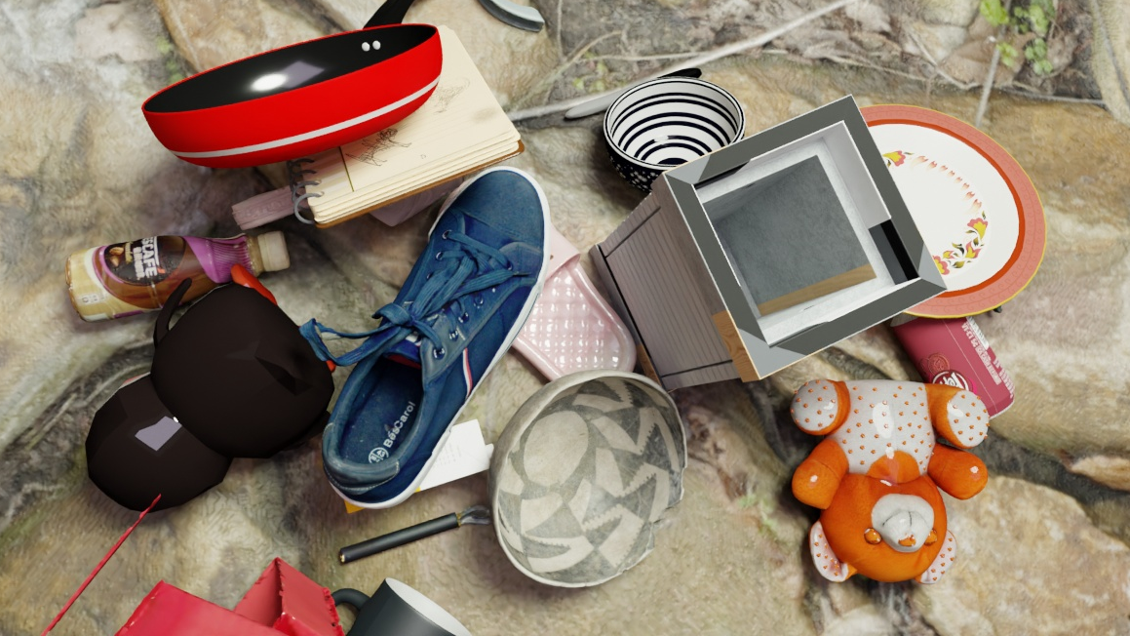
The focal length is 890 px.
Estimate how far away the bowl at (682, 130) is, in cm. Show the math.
Edge pixels: (614, 167), (736, 99)
True size parallel to the image plane: about 12.4 cm
Apparent size = sqrt((736 - 614)^2 + (167 - 99)^2) = 140 px
Depth = focal length * true size / apparent size = 890 * 12.4 / 140 = 78.8 cm
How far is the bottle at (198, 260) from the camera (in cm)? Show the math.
Edge pixels: (68, 291), (287, 250)
True size parallel to the image plane: about 18.2 cm
Apparent size = sqrt((287 - 68)^2 + (291 - 250)^2) = 223 px
Depth = focal length * true size / apparent size = 890 * 18.2 / 223 = 72.6 cm
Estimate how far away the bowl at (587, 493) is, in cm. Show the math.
Edge pixels: (587, 371), (587, 586)
True size parallel to the image plane: about 17.5 cm
Apparent size = 586 - 371 = 215 px
Depth = focal length * true size / apparent size = 890 * 17.5 / 215 = 72.4 cm
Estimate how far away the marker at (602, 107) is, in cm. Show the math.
Edge pixels: (564, 118), (700, 70)
True size parallel to the image plane: about 13.3 cm
Apparent size = sqrt((700 - 564)^2 + (118 - 70)^2) = 144 px
Depth = focal length * true size / apparent size = 890 * 13.3 / 144 = 82.2 cm
